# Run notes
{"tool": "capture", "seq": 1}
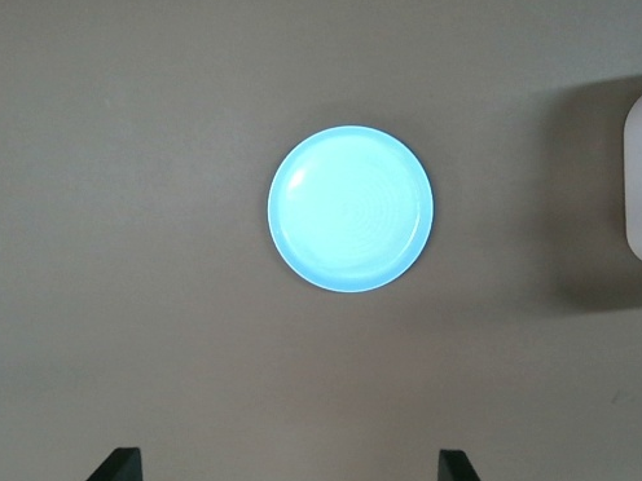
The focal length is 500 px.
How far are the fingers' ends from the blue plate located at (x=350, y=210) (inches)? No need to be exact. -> Close to 17 in.
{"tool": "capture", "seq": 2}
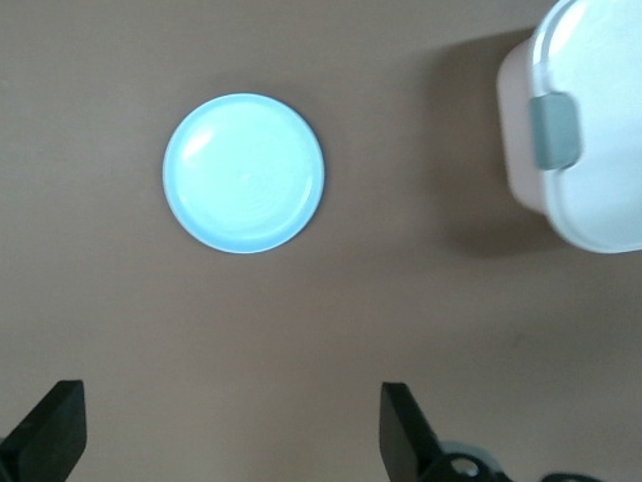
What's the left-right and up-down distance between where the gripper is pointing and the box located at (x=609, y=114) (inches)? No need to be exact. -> Just 12 in right and 5 in up.
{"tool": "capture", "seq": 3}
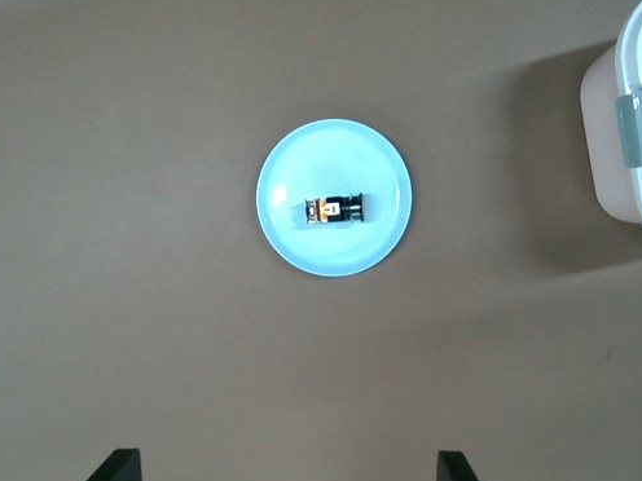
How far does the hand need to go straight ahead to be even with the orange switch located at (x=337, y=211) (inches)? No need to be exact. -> 17 in from the fingertips.
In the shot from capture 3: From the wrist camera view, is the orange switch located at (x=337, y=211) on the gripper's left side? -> no
